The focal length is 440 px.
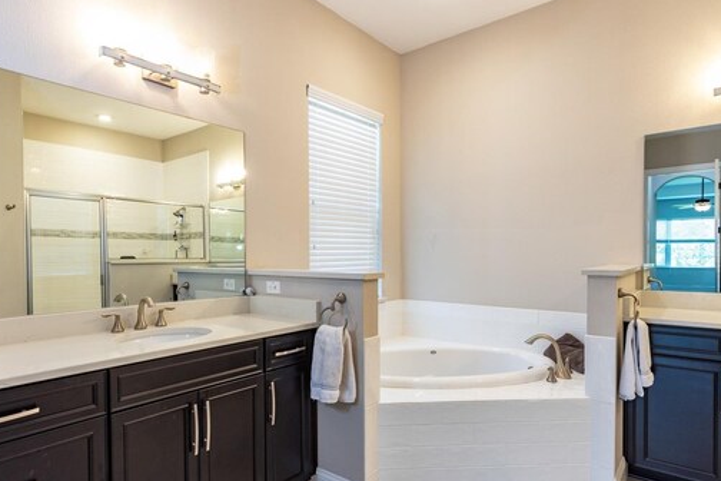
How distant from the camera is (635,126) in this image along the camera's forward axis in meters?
3.00

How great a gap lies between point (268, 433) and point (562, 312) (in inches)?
88.4

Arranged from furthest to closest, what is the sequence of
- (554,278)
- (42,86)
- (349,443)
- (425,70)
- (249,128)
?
(425,70)
(554,278)
(249,128)
(349,443)
(42,86)

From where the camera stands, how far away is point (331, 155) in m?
3.28

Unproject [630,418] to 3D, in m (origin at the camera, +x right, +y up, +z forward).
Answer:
(1.44, -0.96, 2.46)

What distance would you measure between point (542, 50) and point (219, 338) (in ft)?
9.89

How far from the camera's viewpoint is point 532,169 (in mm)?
3355

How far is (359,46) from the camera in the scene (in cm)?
350

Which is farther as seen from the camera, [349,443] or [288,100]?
[288,100]

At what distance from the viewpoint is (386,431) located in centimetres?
215

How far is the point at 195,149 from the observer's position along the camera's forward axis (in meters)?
2.32

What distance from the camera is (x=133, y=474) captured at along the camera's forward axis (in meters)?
1.45

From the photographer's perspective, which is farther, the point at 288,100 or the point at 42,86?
the point at 288,100

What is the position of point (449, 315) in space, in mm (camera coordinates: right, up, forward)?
(719, -621, 3649)

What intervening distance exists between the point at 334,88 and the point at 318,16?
481 millimetres

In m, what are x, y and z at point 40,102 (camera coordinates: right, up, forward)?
(-1.34, 0.58, 1.75)

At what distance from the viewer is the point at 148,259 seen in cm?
211

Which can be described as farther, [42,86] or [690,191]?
[690,191]

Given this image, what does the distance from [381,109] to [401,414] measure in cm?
251

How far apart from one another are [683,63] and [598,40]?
52 cm

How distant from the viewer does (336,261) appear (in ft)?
10.9

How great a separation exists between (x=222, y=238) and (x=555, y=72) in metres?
2.59

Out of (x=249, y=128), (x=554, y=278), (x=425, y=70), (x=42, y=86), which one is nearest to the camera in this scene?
(x=42, y=86)
